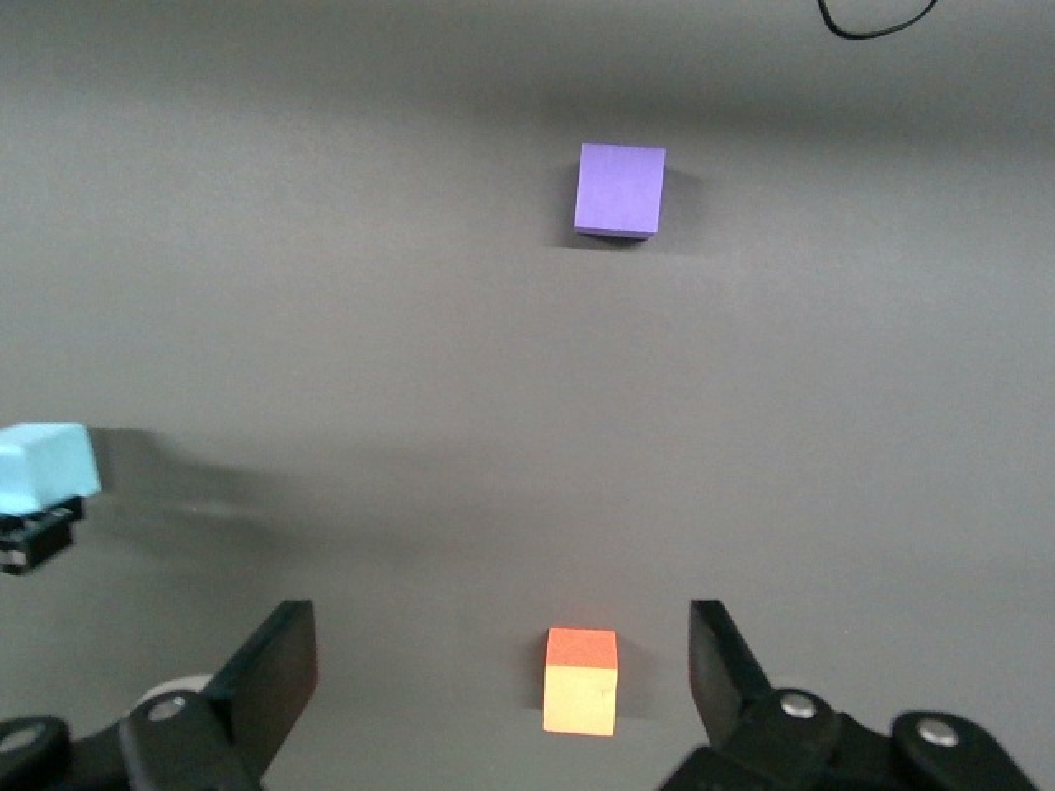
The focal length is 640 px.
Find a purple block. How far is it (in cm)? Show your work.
Position in the image: (620, 188)
Edge pixels: (615, 236), (624, 146)
Apparent size = sqrt((624 - 615)**2 + (236 - 146)**2) = 90 px
Real size ~ 6.4 cm
Depth = focal length * real size / apparent size = 640 * 6.4 / 90 = 45.5 cm
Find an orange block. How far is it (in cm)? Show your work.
Position in the image: (581, 678)
Edge pixels: (542, 679), (616, 684)
Apparent size = sqrt((616 - 542)**2 + (684 - 679)**2) = 74 px
Real size ~ 6.2 cm
Depth = focal length * real size / apparent size = 640 * 6.2 / 74 = 53.6 cm
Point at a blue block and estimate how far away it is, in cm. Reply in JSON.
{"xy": [45, 463], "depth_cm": 49.8}
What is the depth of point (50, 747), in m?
0.096
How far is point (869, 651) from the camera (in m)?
0.567
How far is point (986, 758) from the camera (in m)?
0.090
